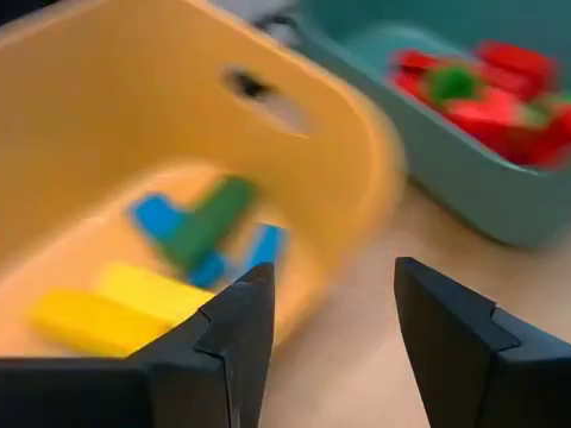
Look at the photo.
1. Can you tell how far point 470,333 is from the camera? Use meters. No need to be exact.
0.06 m
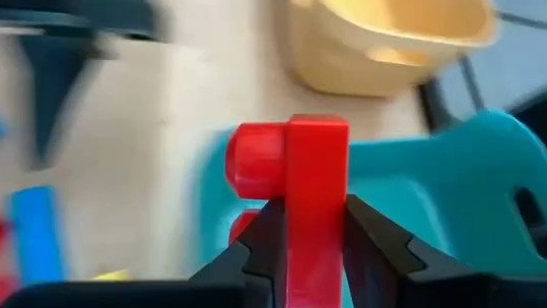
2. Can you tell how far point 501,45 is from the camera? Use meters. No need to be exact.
1.83 m
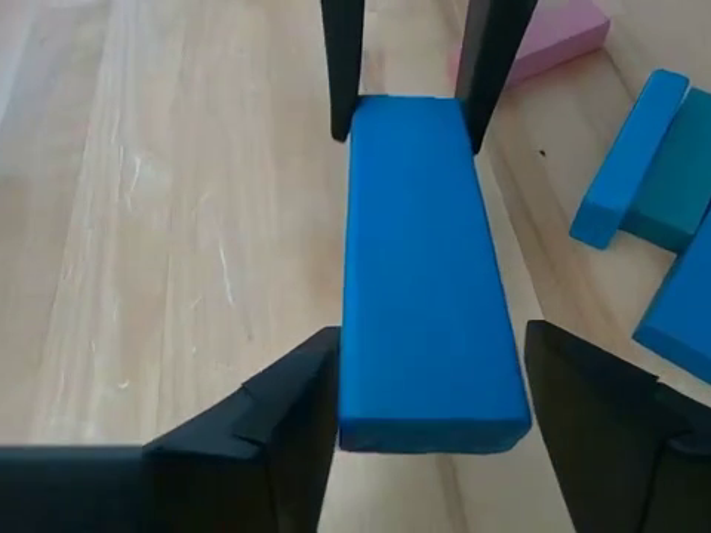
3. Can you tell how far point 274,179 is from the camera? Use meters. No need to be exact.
0.21 m
